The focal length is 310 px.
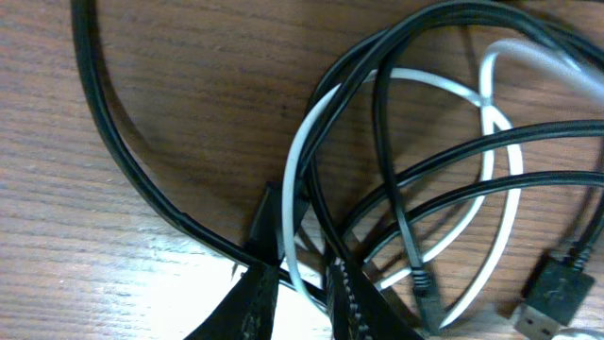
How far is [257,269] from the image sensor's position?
0.086m

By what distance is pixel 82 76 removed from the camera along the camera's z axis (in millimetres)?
82

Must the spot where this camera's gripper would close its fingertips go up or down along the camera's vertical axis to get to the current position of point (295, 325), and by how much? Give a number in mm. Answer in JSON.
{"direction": "down", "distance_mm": 24}

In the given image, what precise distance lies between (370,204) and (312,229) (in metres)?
0.021

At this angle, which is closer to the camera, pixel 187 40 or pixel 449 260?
pixel 187 40

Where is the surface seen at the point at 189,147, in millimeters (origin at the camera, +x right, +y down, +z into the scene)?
(-35, -7, 93)

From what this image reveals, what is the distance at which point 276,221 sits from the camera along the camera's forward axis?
0.095 metres

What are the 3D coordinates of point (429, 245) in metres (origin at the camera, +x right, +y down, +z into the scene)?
(0.046, 0.027, 0.112)

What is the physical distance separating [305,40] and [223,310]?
0.074 m

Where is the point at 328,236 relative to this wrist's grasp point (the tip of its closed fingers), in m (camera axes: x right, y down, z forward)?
(0.009, -0.013, 0.000)

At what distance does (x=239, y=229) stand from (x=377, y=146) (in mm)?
52

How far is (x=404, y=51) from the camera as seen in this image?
91 mm

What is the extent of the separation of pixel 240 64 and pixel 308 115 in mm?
25

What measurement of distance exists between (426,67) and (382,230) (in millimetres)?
55

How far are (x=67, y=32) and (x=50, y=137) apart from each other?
30mm

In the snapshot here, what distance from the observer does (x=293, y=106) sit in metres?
0.094

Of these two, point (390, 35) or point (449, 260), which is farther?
point (449, 260)

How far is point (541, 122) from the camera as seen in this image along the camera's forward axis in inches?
4.14

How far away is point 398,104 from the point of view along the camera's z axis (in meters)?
0.096

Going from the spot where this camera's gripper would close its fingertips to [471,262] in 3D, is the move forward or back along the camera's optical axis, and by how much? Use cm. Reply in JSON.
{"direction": "forward", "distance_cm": 2.1}

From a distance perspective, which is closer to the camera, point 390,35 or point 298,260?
point 390,35

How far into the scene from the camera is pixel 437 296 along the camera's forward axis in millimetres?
115

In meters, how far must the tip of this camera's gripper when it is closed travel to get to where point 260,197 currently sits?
0.028

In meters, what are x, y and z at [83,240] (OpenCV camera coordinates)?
(-0.071, 0.022, 0.097)

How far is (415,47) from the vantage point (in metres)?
0.092
